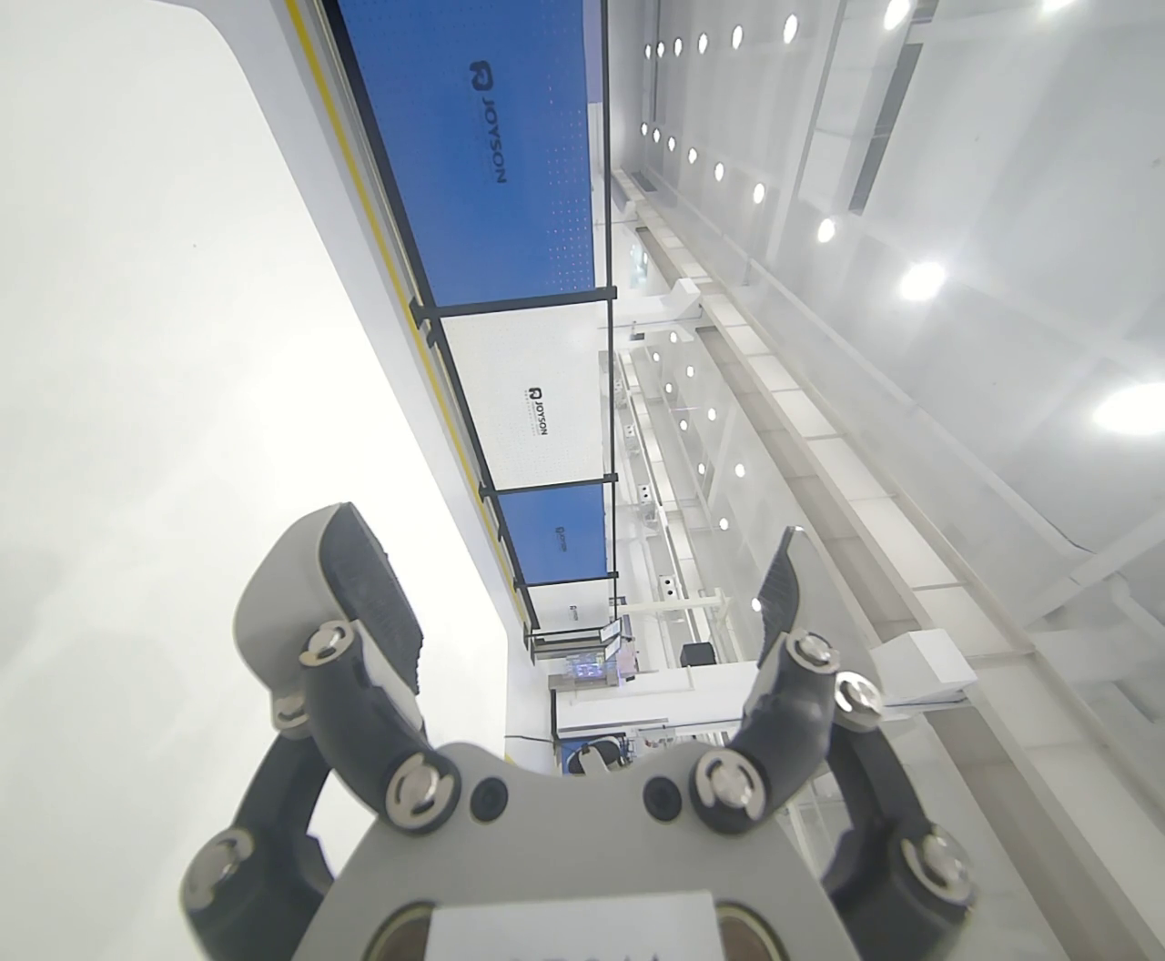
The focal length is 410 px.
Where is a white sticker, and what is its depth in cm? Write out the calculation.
Location: (644, 925)
Opposite edges: (430, 926), (716, 926)
Span in pixels = 716 - 430 = 286 px
Physical span ≈ 3.3 cm
Depth = focal length × physical span / span in pixels = 410 × 3.3 / 286 = 4.7 cm
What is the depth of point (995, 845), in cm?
241.2
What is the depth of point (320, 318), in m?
0.365
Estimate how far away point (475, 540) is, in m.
2.683
